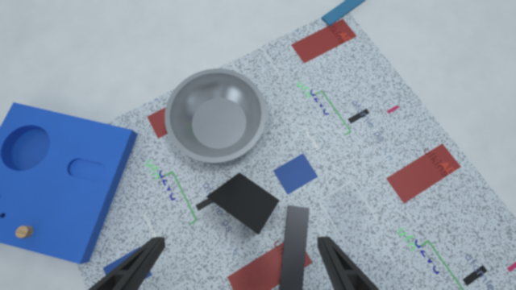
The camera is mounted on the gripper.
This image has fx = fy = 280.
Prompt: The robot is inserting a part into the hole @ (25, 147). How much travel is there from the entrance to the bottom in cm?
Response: approximately 1.2 cm

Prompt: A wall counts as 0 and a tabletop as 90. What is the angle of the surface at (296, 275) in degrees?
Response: approximately 90 degrees

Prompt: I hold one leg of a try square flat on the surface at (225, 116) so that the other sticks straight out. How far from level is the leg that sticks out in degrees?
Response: approximately 90 degrees

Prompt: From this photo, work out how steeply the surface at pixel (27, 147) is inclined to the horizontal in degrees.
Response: approximately 0 degrees

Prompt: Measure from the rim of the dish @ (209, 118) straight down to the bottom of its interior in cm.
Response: approximately 2.6 cm

